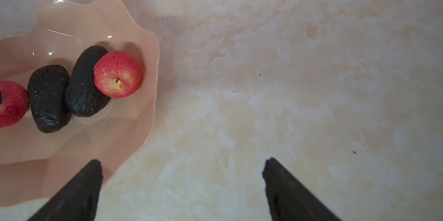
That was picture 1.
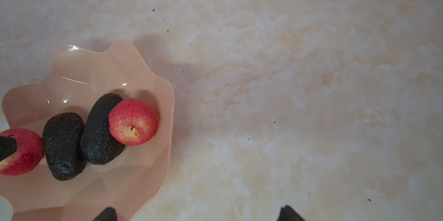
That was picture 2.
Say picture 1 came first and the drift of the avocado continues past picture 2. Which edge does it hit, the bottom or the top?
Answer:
the bottom
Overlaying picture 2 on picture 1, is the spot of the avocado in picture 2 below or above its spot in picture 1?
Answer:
below
